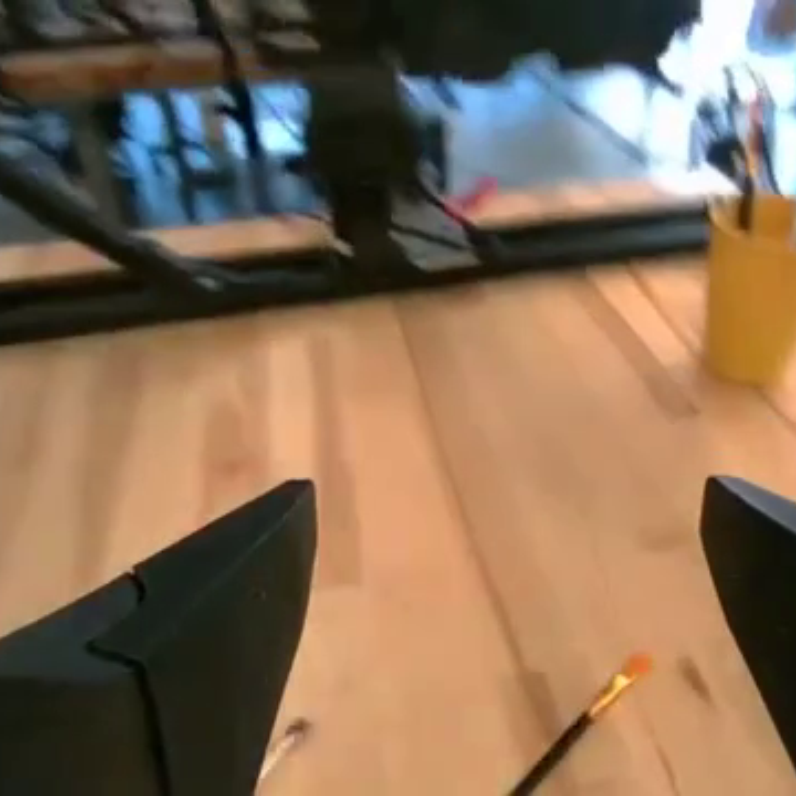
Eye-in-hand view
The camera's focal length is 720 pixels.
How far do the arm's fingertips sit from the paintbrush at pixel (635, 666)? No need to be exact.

0.23 m.

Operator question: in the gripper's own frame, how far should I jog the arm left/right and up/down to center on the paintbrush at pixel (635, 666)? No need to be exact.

Right: 0.07 m / down: 0.17 m.

